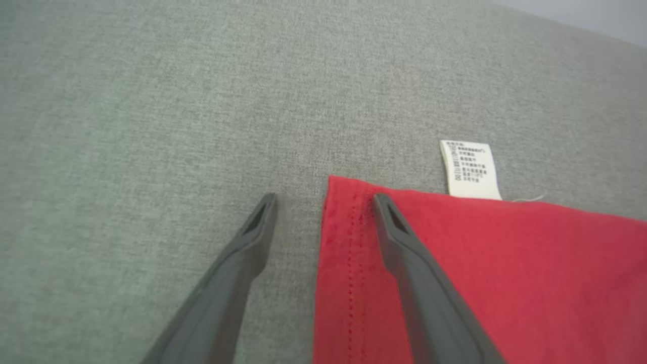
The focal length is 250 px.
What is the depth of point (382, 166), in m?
0.11
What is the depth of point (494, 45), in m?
0.14
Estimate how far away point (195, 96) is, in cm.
11.2
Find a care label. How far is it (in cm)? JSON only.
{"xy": [470, 169], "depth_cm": 10.8}
